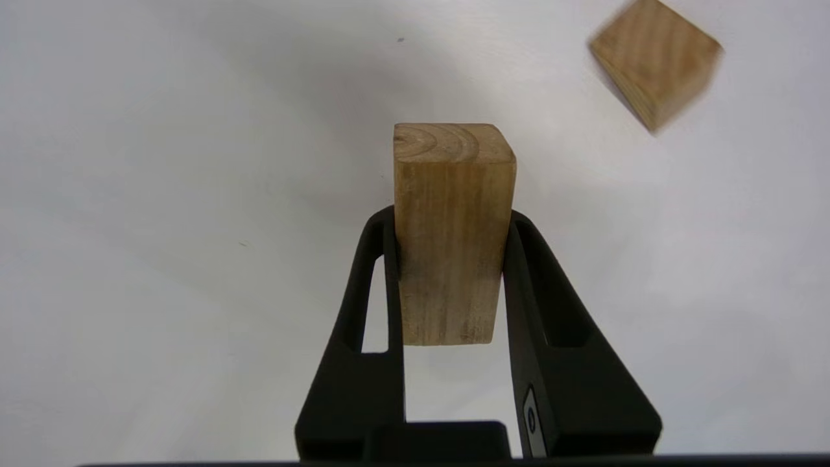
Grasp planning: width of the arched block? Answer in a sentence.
The physical width of the arched block comes out to 2.9 centimeters.
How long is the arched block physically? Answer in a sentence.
The true length of the arched block, not its pixel size, is 6.4 centimeters.
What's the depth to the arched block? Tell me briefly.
The scene depth at the arched block is 10.7 centimeters.
